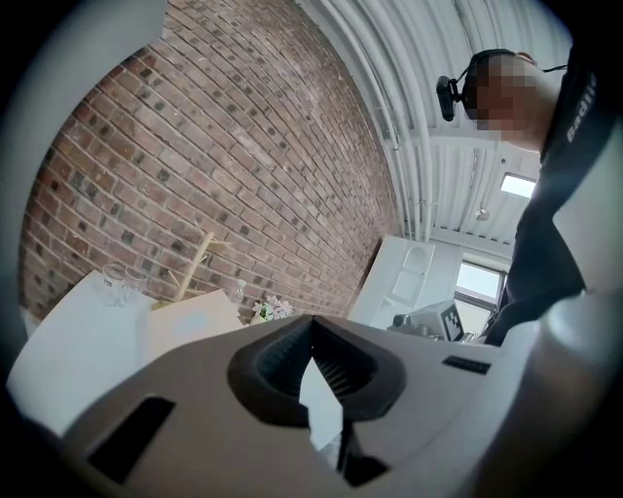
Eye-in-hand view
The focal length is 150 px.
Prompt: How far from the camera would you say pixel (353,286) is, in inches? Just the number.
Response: 57.7

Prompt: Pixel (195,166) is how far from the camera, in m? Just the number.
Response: 0.396

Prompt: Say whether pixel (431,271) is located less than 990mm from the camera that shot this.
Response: no

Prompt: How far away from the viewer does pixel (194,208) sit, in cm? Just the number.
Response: 43.4

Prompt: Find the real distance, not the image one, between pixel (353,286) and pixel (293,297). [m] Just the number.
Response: 0.807

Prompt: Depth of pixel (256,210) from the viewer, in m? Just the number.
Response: 0.603

